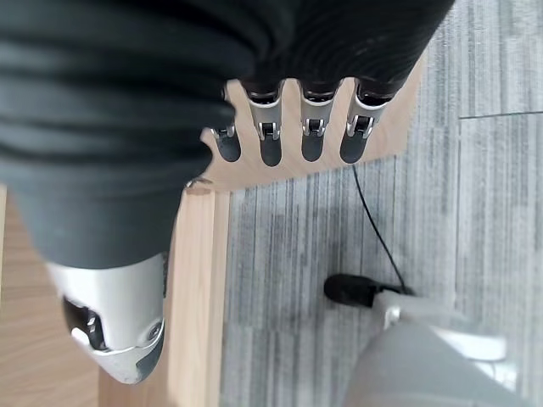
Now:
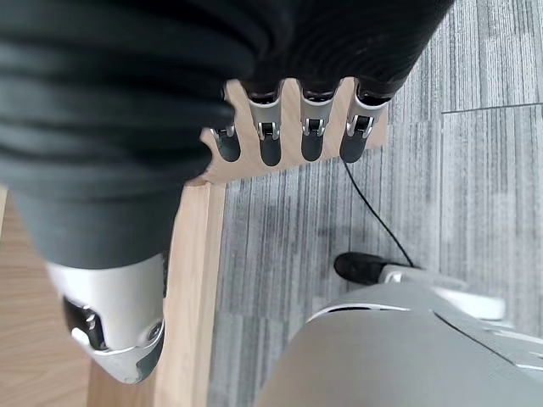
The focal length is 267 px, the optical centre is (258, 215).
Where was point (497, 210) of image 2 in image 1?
[516, 223]
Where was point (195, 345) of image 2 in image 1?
[205, 359]
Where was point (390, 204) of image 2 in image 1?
[404, 215]
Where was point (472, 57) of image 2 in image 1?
[492, 57]
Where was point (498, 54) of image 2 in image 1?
[520, 55]
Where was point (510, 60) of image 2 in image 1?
[533, 62]
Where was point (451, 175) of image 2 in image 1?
[469, 186]
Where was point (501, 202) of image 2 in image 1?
[521, 215]
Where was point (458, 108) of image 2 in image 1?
[477, 113]
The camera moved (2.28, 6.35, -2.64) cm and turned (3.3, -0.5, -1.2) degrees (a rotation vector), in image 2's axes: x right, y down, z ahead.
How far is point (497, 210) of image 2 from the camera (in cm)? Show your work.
Match in image 1: (516, 223)
Lens distortion: small
Corrected for the turn = (516, 223) rotated by (-3.3, 0.5, 1.2) degrees = (521, 244)
Parallax in y = 244 - 210 = 34 px
Pixels from centre = 244 - 215 = 29 px
Depth = (focal length * move down - pixels from centre * move ahead) / parallax = (267 * 6.35 - 29 * (-2.64)) / 34 = (1695.45 - (-76.56)) / 34 = 1772.01 / 34 = 52.1 cm
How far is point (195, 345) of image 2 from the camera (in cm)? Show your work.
Match in image 1: (205, 359)
Lens distortion: small
Corrected for the turn = (205, 359) rotated by (-3.3, 0.5, 1.2) degrees = (202, 378)
Parallax in y = 378 - 345 = 33 px
Pixels from centre = 378 - 215 = 163 px
Depth = (focal length * move down - pixels from centre * move ahead) / parallax = (267 * 6.35 - 163 * (-2.64)) / 33 = (1695.45 - (-430.32)) / 33 = 2125.77 / 33 = 64.4 cm
